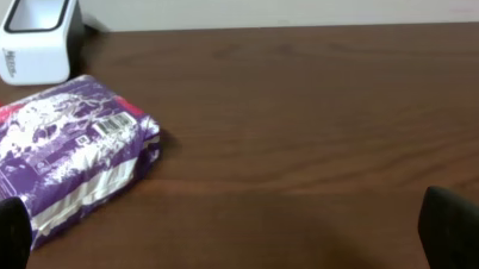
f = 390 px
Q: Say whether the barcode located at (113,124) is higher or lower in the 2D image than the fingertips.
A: The barcode located at (113,124) is higher in the 2D image.
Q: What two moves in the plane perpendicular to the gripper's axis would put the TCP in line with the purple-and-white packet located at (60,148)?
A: The sideways and vertical offset from the gripper's axis to the purple-and-white packet located at (60,148) is 11.5 centimetres left and 8.6 centimetres down.
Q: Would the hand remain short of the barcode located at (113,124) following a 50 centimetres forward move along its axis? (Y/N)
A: N
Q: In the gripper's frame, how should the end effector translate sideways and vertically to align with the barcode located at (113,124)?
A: Aligning the claw with the barcode located at (113,124) in gripper coordinates takes 8.3 centimetres left and 8.2 centimetres down.
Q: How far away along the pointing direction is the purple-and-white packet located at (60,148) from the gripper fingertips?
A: The purple-and-white packet located at (60,148) is 16.4 centimetres ahead.
